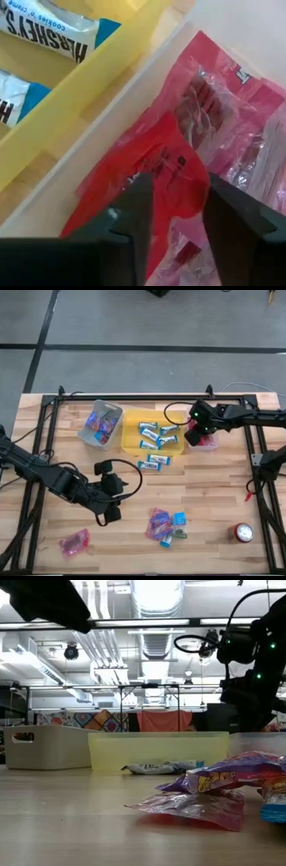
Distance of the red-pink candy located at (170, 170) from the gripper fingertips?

approx. 0.9 cm

